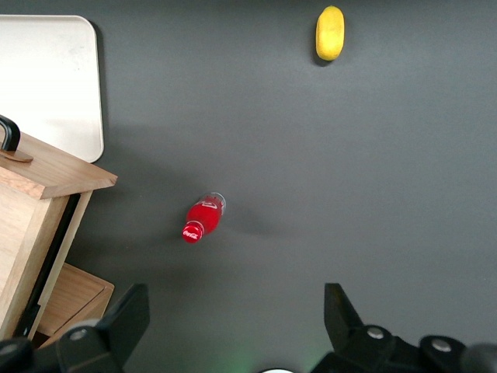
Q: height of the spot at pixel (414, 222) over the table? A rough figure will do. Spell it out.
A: Zero inches
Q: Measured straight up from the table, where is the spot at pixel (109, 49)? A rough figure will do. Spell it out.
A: Zero inches
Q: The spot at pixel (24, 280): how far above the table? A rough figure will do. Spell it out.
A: Eleven inches
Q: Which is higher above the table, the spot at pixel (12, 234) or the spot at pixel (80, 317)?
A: The spot at pixel (12, 234)
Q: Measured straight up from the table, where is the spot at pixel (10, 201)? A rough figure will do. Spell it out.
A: Ten inches
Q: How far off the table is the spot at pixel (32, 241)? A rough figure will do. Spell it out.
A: Eleven inches
